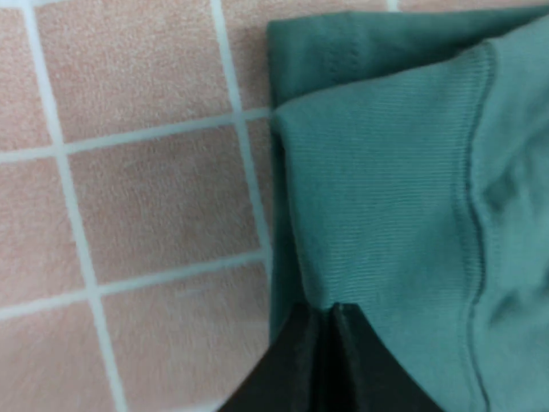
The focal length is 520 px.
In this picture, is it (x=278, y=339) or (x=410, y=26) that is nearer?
(x=278, y=339)

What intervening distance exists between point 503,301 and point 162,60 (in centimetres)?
11.2

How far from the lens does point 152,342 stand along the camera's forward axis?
14.0 cm

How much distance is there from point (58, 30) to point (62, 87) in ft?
0.047

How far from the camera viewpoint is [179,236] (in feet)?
0.458

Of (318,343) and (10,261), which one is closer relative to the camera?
(318,343)

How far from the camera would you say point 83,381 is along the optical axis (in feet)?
0.455

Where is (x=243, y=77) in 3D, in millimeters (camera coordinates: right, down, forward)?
(-8, -34, 138)

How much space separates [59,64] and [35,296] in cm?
5.9

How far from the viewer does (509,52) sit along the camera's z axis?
0.419ft

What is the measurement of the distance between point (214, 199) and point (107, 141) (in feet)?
0.102

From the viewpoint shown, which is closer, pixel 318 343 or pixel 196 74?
pixel 318 343

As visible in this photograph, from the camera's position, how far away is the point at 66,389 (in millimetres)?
138

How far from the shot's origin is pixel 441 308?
0.429 feet

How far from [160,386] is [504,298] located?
0.096m

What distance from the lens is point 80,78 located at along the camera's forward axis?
0.450 feet

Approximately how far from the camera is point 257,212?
0.140 meters

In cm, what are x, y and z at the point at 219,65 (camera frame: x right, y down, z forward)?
(-1.4, -3.7, 13.8)

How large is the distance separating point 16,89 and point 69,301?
0.055 metres

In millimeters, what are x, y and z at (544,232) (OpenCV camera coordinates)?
(74, 7, 137)

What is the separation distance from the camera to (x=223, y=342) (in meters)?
0.140
